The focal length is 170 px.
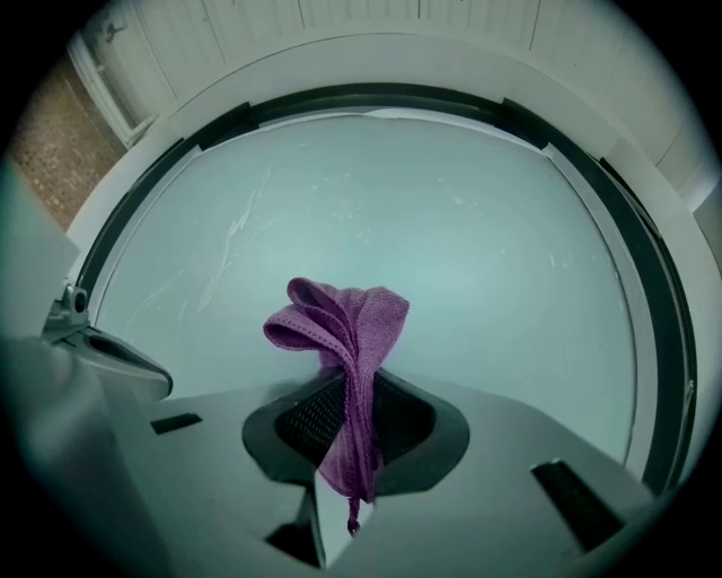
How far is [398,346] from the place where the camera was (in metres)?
0.153

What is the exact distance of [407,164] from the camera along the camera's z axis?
27.1 centimetres

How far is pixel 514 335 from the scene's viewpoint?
0.472ft

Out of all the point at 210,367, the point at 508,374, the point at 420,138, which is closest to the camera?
the point at 508,374

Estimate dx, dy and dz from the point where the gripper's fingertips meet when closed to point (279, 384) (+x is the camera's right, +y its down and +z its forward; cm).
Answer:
(-7.3, 4.3, 3.8)

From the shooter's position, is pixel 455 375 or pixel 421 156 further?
pixel 421 156

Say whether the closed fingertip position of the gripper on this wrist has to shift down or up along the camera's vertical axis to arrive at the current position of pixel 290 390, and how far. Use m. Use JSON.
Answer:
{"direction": "down", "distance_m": 0.048}

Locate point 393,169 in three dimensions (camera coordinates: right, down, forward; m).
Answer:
(0.056, -0.206, 0.264)

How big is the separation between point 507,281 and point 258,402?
0.306 metres

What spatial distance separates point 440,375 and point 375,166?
33.2cm

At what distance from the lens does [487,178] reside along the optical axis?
25.0 cm

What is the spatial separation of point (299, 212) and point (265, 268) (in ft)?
0.322

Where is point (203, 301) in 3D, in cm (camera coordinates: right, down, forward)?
(-22.2, 2.2, 18.9)

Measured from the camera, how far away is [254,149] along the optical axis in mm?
396

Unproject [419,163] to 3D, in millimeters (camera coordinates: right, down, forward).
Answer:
(109, -233, 271)

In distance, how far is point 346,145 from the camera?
322 mm

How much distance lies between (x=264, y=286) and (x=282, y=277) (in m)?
0.025

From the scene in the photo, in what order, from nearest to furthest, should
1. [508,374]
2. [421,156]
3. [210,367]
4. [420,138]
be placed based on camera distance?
[508,374] → [210,367] → [421,156] → [420,138]

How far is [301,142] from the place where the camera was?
1.176 feet

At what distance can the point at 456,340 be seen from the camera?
150 millimetres

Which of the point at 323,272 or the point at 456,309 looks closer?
the point at 456,309

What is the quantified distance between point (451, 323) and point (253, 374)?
21.1cm

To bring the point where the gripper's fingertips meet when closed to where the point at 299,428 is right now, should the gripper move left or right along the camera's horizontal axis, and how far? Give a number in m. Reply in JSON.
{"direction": "left", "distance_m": 0.020}

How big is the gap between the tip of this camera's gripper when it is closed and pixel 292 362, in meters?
0.079

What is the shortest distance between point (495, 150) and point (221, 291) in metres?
0.668

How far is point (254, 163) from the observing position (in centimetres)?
34.3

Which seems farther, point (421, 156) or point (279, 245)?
point (421, 156)
